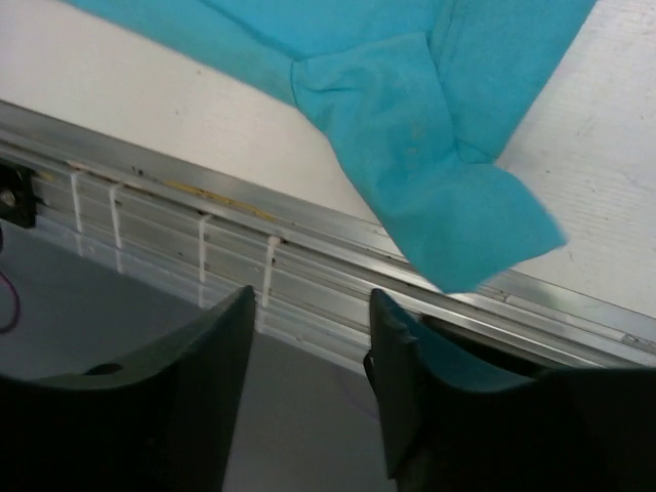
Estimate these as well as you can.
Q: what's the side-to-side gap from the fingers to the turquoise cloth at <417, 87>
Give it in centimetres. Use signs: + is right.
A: 5.7
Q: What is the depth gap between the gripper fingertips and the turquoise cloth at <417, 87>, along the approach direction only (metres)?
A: 0.139
